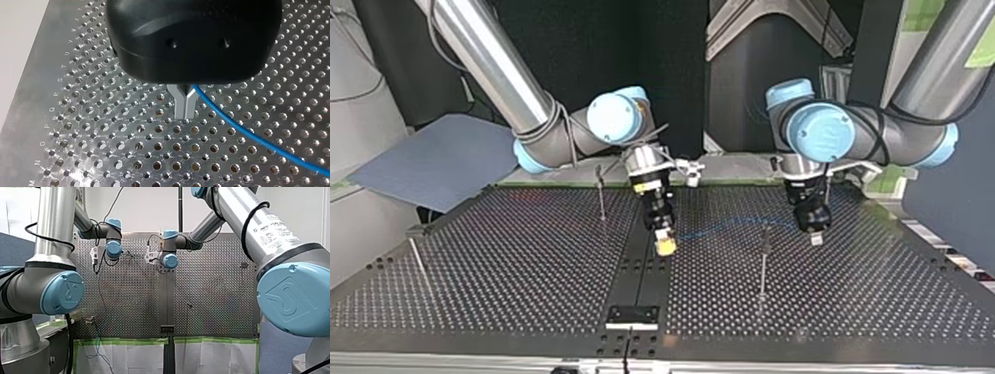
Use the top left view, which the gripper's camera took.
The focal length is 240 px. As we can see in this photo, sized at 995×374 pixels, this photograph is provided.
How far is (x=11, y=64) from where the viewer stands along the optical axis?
1.007 feet

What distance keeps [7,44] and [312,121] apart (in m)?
0.40

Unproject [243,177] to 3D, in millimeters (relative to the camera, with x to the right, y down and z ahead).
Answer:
(77, 77, 241)

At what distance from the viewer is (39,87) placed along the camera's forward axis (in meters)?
0.28

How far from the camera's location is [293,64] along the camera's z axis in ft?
1.00

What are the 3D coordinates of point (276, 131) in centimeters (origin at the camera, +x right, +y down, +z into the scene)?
(12.0, 3.4, 26.2)

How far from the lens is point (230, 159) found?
0.812 ft

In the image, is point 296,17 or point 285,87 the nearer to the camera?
point 285,87

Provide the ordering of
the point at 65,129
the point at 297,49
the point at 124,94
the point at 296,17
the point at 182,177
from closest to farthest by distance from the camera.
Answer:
1. the point at 182,177
2. the point at 65,129
3. the point at 124,94
4. the point at 297,49
5. the point at 296,17

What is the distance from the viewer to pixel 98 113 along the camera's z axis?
0.27m

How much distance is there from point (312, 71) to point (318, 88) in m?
0.03

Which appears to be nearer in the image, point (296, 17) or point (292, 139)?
point (292, 139)

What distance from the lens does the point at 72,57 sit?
0.998 ft

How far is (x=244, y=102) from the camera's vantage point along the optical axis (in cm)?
28.0

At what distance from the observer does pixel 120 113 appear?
271mm

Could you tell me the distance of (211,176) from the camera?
0.24m

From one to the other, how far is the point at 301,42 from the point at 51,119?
33.1 cm

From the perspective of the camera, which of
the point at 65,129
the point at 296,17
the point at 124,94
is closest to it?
the point at 65,129

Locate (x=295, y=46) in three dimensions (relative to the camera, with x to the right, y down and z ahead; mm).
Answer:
(170, -73, 316)

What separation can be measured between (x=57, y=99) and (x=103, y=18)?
134 mm

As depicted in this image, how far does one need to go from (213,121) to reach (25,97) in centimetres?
22.0

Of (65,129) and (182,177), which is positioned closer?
(182,177)
